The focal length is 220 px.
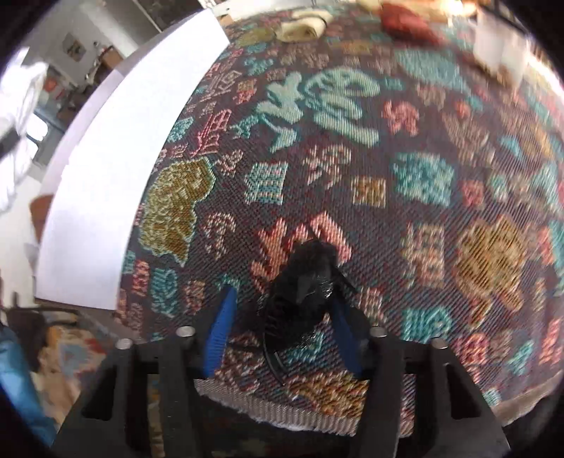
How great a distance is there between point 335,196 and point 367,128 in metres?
0.07

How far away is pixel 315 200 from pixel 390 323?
9.2 cm

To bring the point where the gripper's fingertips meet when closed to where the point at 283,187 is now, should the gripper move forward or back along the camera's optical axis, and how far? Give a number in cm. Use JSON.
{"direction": "forward", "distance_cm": 2.4}

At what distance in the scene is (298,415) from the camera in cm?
10.3

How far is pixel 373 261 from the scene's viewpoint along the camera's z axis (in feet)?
0.39

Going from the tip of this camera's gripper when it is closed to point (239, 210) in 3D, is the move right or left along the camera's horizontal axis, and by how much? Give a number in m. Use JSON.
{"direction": "left", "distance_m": 0.030}

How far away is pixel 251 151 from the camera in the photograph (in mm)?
174

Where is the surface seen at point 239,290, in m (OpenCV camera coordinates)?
(-0.026, 0.038, 0.141)

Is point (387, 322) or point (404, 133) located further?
point (404, 133)

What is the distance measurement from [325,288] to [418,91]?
20.3 cm

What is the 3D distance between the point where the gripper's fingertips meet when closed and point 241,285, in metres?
0.03

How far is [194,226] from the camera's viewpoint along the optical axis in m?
0.17

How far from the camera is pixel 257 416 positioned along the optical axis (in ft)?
0.36

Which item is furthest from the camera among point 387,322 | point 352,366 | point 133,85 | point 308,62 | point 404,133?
point 308,62

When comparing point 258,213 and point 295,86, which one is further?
point 295,86

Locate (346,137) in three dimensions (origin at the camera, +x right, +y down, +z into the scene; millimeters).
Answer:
(52, -74, 151)

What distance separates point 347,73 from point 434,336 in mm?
244

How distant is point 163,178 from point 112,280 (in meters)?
0.12

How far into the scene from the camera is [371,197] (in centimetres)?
13.2

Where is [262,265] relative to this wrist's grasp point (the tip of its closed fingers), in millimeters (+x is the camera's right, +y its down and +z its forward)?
(-12, -16, 11)

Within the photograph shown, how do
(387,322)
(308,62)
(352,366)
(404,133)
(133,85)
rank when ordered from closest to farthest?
1. (352,366)
2. (387,322)
3. (404,133)
4. (133,85)
5. (308,62)

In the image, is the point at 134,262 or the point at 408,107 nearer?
the point at 408,107

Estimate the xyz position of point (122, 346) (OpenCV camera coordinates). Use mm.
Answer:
(-61, 44, 60)

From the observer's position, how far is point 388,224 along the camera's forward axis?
12.3cm

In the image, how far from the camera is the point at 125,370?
49 millimetres

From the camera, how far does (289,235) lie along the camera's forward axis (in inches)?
5.55

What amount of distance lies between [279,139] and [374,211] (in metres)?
0.10
